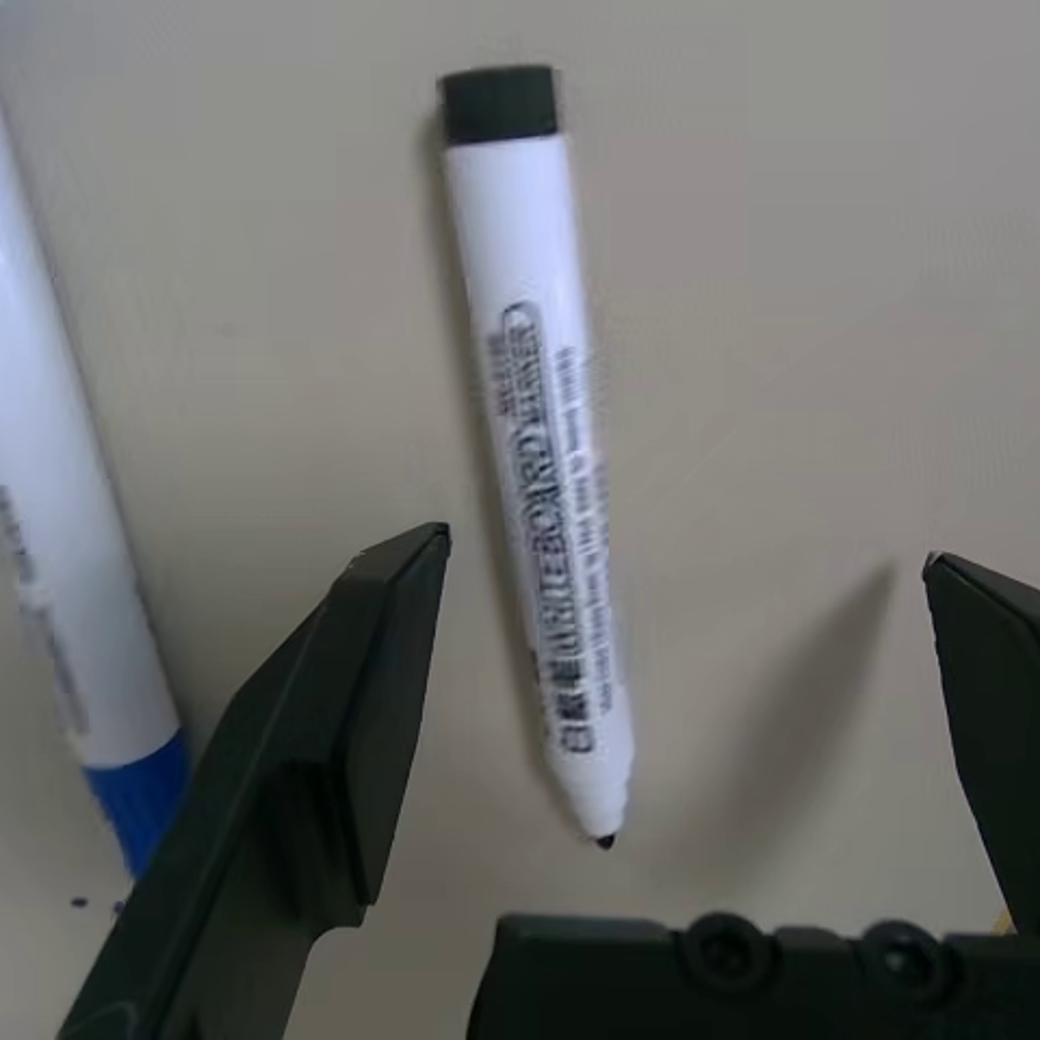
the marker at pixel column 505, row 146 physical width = 1.6 centimetres
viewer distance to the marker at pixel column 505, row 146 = 11.4 centimetres
